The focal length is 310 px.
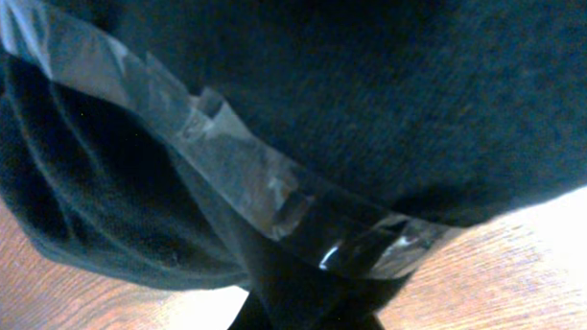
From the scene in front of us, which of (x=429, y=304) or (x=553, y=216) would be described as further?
(x=429, y=304)

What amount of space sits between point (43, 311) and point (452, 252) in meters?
0.234

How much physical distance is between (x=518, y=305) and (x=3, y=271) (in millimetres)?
253

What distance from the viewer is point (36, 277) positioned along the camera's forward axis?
0.561ft

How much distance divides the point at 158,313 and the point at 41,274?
0.232 feet

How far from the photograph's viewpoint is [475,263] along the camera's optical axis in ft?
0.329

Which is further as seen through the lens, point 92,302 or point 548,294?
point 92,302

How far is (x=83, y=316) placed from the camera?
0.181 m

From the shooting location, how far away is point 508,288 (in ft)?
0.334

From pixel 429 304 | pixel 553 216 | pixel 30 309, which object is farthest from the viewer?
pixel 30 309

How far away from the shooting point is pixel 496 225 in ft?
0.302

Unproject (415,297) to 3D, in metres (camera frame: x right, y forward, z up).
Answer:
(0.045, 0.114, -0.049)

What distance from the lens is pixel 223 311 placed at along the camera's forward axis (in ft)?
0.476

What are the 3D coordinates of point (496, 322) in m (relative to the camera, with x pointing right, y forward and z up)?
(0.072, 0.110, -0.056)

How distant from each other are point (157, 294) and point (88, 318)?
2.77 inches

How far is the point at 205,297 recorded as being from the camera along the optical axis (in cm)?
14.3

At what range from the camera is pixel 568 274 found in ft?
0.309
